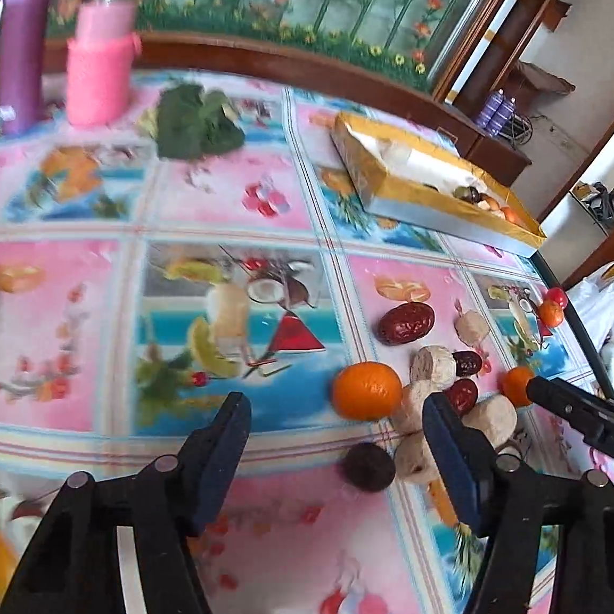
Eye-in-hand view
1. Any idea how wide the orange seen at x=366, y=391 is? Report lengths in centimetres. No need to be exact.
4 centimetres, roughly.
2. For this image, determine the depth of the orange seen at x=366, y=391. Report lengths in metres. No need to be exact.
I'd estimate 0.16 metres.
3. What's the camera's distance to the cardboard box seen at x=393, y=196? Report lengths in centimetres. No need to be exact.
It's about 29 centimetres away.
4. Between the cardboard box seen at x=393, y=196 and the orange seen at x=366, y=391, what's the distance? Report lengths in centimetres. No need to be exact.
Around 20 centimetres.
